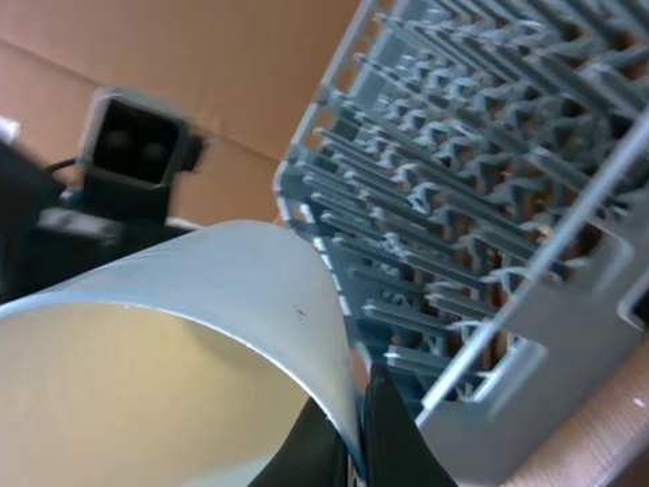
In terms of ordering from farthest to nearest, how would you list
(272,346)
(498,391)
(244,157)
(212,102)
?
(244,157), (212,102), (498,391), (272,346)

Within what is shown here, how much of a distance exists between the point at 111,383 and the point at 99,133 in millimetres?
154

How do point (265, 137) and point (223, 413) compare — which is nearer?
point (223, 413)

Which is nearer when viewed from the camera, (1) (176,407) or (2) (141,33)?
(1) (176,407)

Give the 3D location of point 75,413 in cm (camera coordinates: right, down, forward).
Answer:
(-6.2, 4.2, 11.2)

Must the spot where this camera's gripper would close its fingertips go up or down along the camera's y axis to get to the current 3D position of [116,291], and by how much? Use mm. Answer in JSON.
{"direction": "up", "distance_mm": 27}

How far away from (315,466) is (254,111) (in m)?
0.808

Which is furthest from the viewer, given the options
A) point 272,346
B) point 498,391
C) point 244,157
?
point 244,157

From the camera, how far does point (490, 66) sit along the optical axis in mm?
409

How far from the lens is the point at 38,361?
0.104m

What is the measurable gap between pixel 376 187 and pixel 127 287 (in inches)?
15.85

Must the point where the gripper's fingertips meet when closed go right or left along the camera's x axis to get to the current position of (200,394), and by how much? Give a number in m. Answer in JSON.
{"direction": "left", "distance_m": 0.042}

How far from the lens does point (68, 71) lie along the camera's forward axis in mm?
723

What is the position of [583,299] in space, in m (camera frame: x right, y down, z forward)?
(0.136, 0.030, 0.222)

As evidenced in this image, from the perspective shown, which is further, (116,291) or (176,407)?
(176,407)

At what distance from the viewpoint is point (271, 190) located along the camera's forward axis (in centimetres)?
90.6

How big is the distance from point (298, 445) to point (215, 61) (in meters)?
0.786

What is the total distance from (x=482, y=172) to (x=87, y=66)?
2.167 ft

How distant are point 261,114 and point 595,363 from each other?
700mm

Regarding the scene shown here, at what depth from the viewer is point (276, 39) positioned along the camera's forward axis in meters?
0.744

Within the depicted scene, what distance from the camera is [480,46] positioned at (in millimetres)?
432

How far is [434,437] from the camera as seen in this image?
0.835 feet

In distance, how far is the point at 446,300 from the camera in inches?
11.10

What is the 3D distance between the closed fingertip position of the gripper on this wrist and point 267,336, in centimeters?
3.4

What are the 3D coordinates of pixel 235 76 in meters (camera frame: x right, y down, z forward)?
(-0.152, -0.290, 0.767)

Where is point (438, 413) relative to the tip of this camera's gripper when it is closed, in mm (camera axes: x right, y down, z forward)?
(59, 61, 149)

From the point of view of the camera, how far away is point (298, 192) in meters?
0.646
